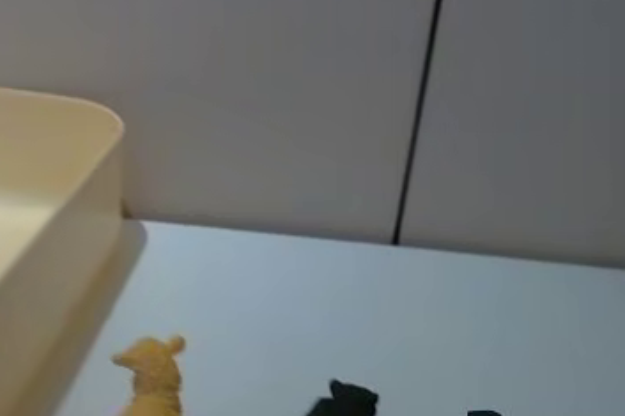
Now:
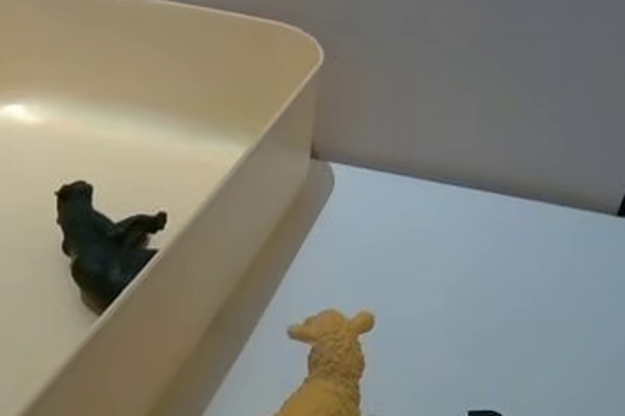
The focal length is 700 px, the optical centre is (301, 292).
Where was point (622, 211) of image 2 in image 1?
[395, 241]
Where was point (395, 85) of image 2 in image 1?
[191, 149]
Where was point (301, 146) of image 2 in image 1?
[112, 206]
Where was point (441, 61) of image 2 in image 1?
[228, 126]
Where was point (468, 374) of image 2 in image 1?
[273, 385]
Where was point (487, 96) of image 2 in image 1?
[270, 153]
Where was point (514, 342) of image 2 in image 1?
[310, 354]
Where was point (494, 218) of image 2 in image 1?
[289, 256]
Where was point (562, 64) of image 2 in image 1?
[325, 124]
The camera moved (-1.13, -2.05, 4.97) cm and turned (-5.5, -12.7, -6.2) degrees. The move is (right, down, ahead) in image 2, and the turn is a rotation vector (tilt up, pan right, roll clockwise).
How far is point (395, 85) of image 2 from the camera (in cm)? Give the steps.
Match in image 1: (191, 149)
Lens distortion: small
Corrected for the turn = (191, 149) rotated by (5.5, 12.7, 6.2) degrees = (366, 76)
Disparity in x = 366 - 395 = -29 px
Pixels from centre = 366 - 301 = 65 px
Depth = (focal length * move right - pixels from centre * move ahead) / disparity = (700 * (-1.13) - 65 * 4.97) / (-29) = (-791 - 323.05) / (-29) = -1114.05 / (-29) = 38.4 cm
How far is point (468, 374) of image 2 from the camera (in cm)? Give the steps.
Match in image 1: (273, 385)
Lens distortion: small
Corrected for the turn = (273, 385) rotated by (5.5, 12.7, 6.2) degrees = (423, 323)
Disparity in y = 323 - 374 = -51 px
Pixels from centre = 323 - 292 = 31 px
Depth = (focal length * move down - pixels from centre * move ahead) / disparity = (700 * (-2.05) - 31 * 4.97) / (-51) = (-1435 - 154.07) / (-51) = -1589.07 / (-51) = 31.2 cm
